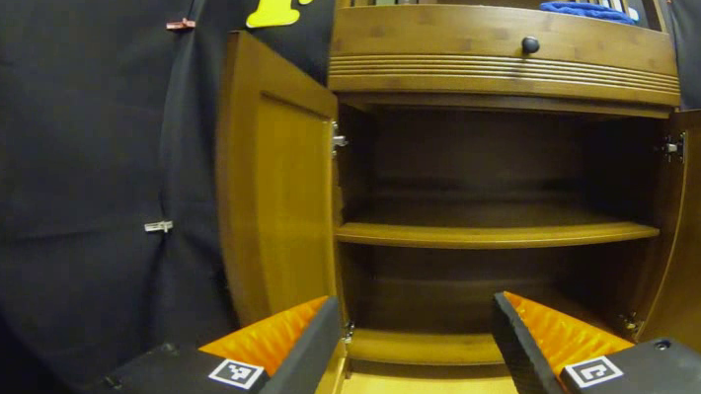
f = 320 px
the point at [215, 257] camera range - 100.6 centimetres
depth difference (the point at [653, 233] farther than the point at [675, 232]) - 5.0 centimetres
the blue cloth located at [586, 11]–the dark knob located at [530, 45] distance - 23.0 centimetres
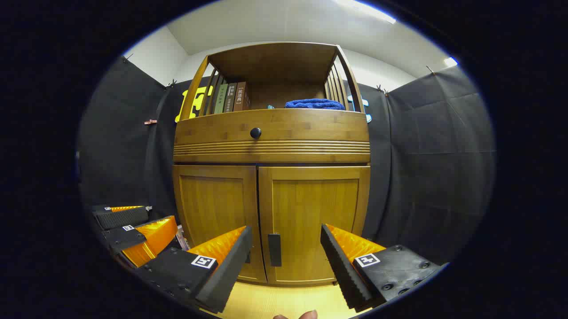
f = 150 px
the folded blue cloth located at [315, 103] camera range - 44.7 centimetres
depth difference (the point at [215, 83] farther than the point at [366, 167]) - 27.9 centimetres
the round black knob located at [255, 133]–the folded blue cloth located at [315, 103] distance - 26.0 centimetres
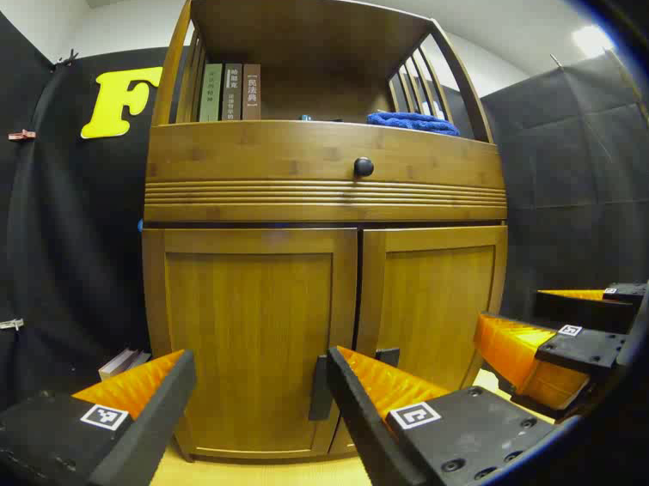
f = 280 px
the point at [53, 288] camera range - 54.0 centimetres
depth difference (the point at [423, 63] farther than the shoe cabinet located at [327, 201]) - 24.2 centimetres
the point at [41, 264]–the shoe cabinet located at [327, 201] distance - 89.8 centimetres
